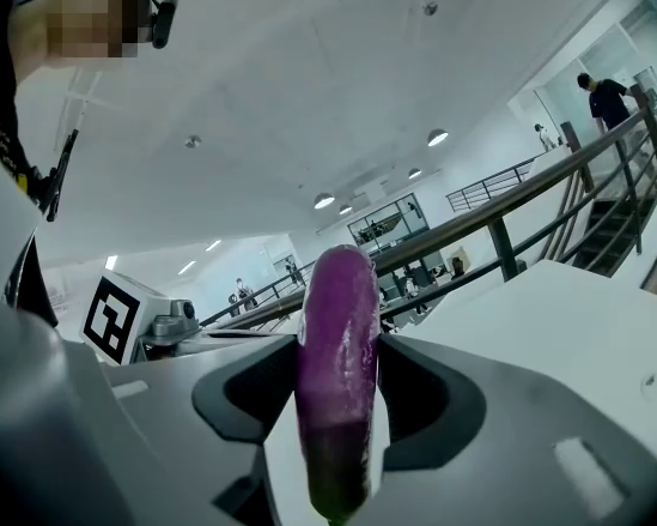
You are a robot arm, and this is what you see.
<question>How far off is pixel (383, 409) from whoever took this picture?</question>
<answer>33.0 centimetres</answer>
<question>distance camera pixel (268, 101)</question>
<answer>198.4 centimetres</answer>
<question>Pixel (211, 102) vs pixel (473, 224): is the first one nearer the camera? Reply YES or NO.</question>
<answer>NO</answer>
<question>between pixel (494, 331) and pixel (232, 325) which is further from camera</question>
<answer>pixel (232, 325)</answer>
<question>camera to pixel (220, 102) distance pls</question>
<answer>168.3 centimetres</answer>
